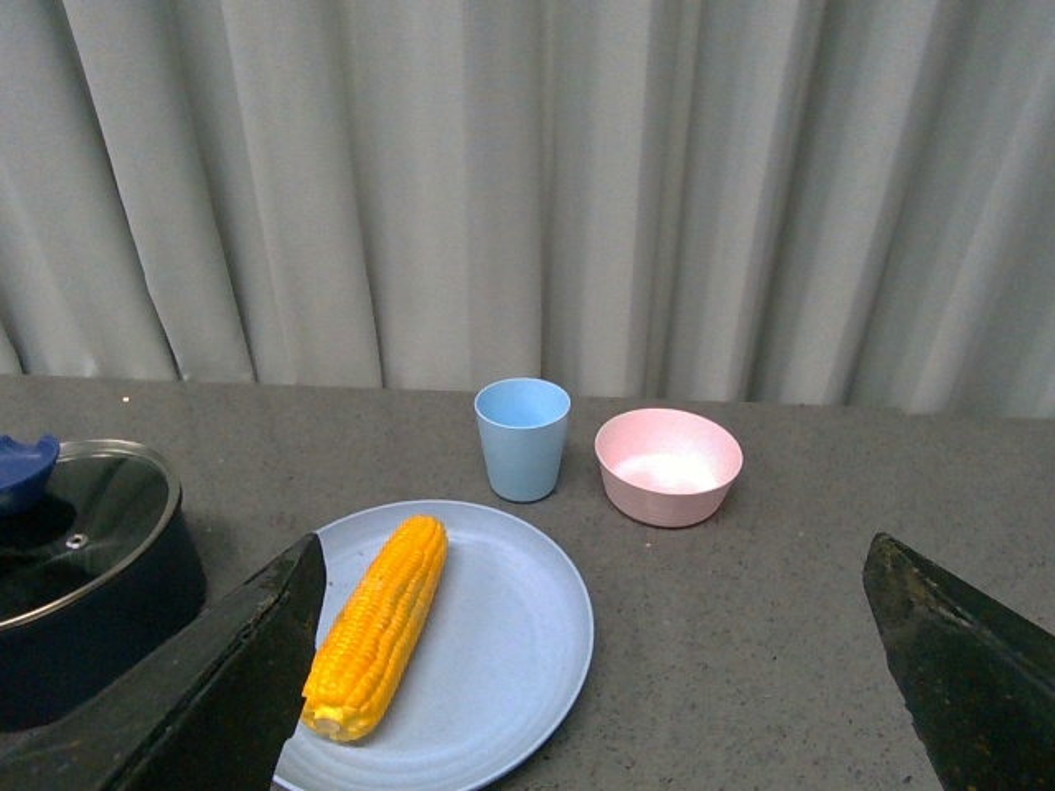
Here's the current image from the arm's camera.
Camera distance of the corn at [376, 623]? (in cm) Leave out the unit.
37.7
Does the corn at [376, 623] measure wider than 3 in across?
No
